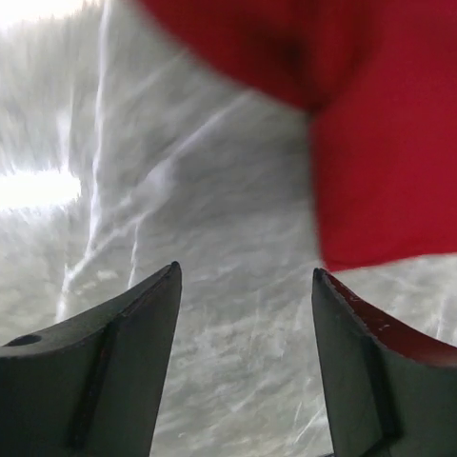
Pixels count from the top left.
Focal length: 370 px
How far left or right of the fingertips is the red cloth at column 436, row 97 (inches)? A rough figure will do.
right by 4 inches

How much more must the gripper move forward for its fingers to be level with the red cloth at column 436, row 97 (inches)? A rough figure will do.
about 4 inches

